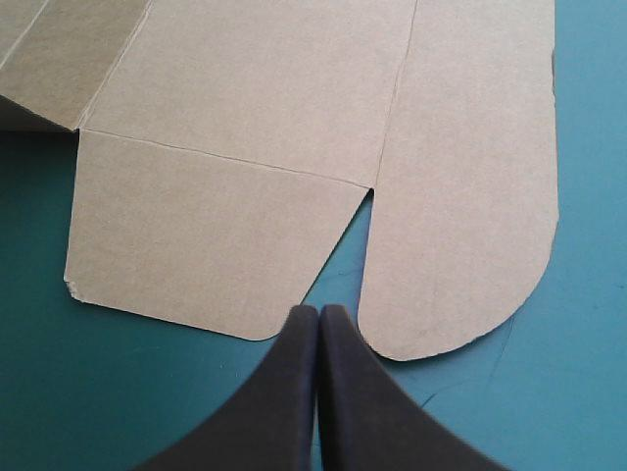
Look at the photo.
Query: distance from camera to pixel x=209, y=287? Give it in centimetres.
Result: 23.0
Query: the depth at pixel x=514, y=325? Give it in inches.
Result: 8.7
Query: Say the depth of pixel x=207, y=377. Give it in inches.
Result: 8.4
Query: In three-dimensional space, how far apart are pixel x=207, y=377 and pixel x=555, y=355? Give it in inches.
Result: 6.0
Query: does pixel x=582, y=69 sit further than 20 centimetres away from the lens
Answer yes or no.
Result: yes
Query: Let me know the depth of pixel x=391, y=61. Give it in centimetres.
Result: 28.1
